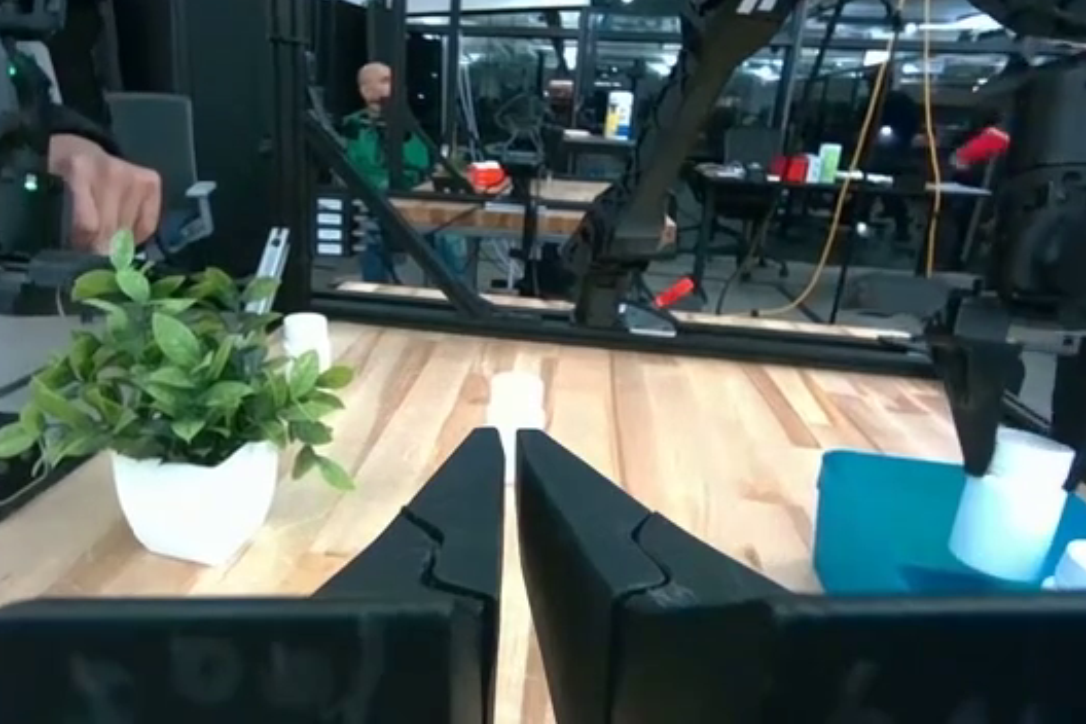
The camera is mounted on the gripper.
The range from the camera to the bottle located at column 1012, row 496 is 0.34 metres.
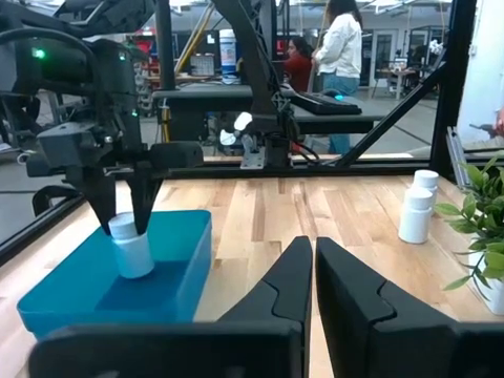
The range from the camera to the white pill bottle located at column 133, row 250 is 0.39 metres.
